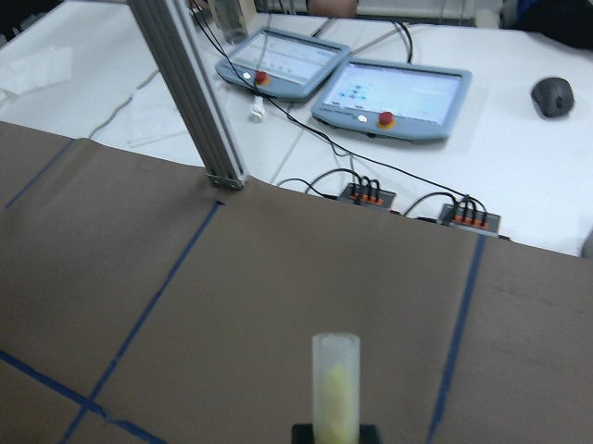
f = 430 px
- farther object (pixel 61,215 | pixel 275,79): pixel 275,79
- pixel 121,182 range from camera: 703 mm
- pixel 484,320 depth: 488 mm
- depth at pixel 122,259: 619 mm
